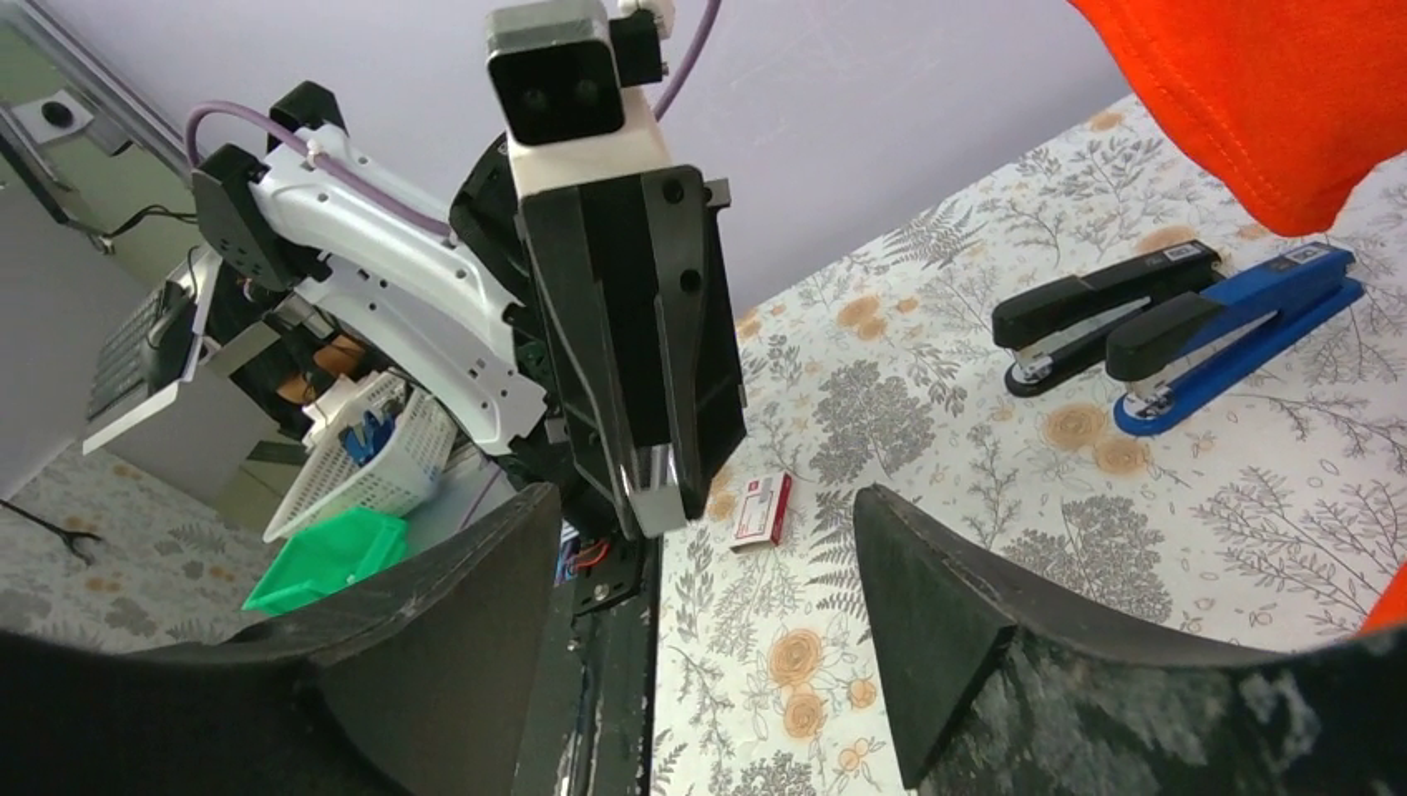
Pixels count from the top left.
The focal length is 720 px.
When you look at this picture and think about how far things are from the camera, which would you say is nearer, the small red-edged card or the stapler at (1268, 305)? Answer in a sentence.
The closer one is the stapler.
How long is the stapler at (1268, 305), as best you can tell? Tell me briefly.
0.136 metres end to end.
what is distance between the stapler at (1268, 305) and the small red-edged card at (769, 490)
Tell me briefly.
Roughly 0.349 metres.
